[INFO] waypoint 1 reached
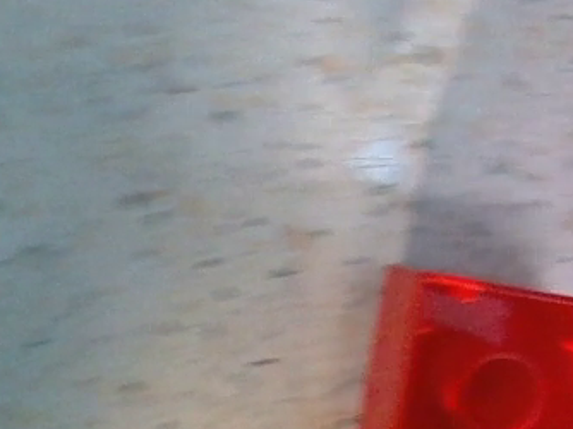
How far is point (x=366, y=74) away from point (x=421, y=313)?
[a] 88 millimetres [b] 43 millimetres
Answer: b
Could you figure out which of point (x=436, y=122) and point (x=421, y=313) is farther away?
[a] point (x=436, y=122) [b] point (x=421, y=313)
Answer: a
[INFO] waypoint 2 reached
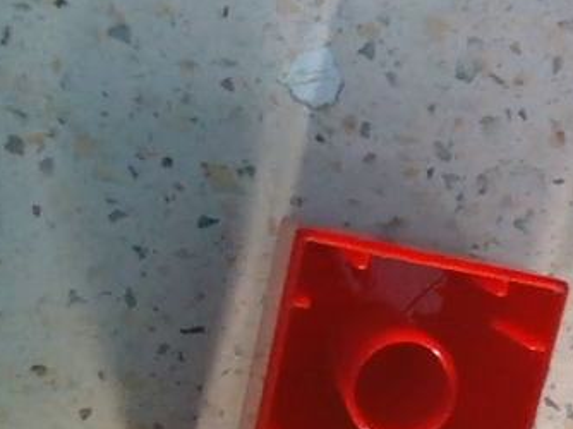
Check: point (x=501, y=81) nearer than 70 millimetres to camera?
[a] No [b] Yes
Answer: a
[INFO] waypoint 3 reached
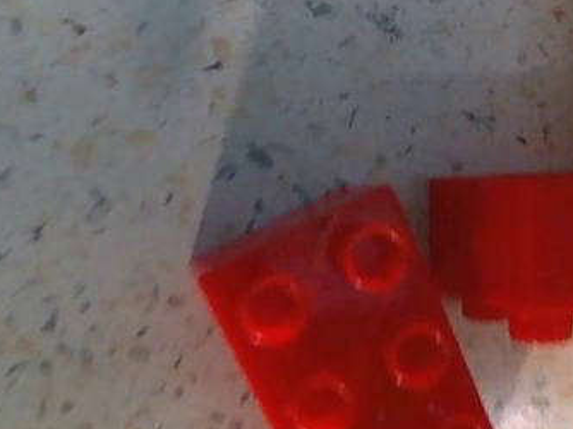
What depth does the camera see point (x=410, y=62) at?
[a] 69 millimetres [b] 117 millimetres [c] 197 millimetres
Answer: b
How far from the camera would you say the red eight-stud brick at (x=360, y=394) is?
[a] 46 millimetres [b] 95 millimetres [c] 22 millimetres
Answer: b
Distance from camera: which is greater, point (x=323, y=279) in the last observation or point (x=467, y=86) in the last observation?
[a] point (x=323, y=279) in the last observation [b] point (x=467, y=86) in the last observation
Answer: b
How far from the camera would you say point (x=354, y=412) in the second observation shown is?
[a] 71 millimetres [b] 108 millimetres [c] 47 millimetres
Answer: a
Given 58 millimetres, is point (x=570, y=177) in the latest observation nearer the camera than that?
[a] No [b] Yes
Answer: a
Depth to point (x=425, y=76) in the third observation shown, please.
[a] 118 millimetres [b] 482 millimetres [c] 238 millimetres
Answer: a
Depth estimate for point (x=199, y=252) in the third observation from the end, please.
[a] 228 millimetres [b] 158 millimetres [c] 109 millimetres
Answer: c
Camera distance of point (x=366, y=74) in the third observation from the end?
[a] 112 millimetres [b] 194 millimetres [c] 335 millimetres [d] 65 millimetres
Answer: a
